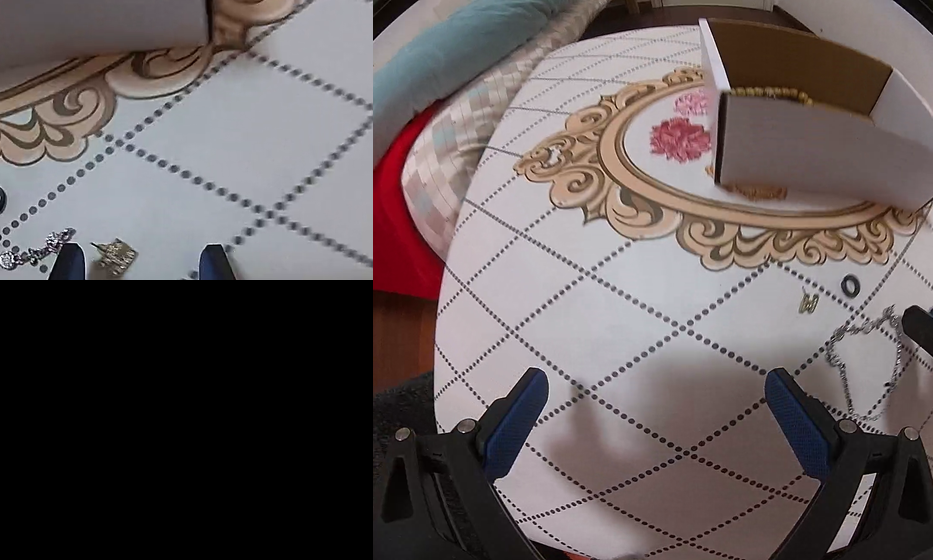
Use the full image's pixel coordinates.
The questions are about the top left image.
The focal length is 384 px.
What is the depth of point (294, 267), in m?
0.123
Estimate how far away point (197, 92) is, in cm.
15.0
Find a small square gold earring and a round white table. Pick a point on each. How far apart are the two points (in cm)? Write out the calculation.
Small square gold earring: at (117, 257), depth ≈ 13.7 cm
Round white table: at (362, 84), depth ≈ 13.7 cm
Offset in the image plane ≈ 12.0 cm
Depth offset = 13.7 − 13.7 = 0.0 cm
Distance = √(offset in the image plane² + depth offset²) = √(12.0² + 0.0²) = 12.0 cm
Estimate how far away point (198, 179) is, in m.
0.140
